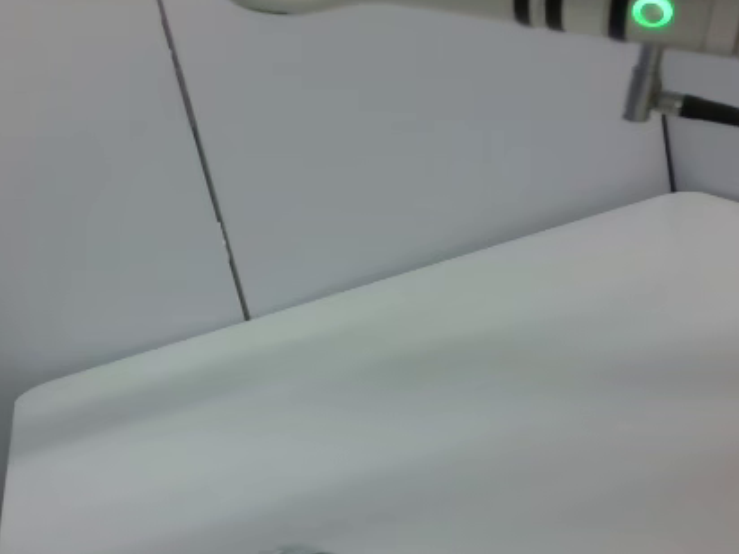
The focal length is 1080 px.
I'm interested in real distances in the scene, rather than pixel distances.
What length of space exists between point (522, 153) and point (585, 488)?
470mm

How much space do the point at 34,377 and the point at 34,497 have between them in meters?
0.223

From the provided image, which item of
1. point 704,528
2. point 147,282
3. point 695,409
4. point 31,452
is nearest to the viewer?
point 704,528

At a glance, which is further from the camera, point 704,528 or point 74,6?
point 74,6

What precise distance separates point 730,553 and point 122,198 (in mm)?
549

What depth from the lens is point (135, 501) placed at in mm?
621

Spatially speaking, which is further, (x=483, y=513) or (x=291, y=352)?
(x=291, y=352)

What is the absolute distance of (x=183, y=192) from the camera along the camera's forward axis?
86.1 centimetres

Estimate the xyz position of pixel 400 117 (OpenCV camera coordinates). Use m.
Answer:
(0.026, -0.132, 0.907)

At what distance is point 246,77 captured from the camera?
85.7 centimetres

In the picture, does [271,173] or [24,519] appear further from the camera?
[271,173]

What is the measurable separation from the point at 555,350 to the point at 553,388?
5.7 cm

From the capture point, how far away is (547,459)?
567mm

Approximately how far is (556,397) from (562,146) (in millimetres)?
379

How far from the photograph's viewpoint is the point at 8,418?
0.864 metres

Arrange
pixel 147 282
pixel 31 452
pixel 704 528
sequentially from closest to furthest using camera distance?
pixel 704 528 → pixel 31 452 → pixel 147 282

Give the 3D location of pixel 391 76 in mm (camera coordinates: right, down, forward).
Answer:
(18, -163, 896)

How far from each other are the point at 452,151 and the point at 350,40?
0.130 metres

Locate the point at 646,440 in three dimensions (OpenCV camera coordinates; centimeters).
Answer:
(14.2, 8.4, 56.4)

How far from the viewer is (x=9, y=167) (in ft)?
2.676

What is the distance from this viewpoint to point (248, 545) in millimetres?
545

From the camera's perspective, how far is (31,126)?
2.669 feet

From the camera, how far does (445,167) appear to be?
931mm
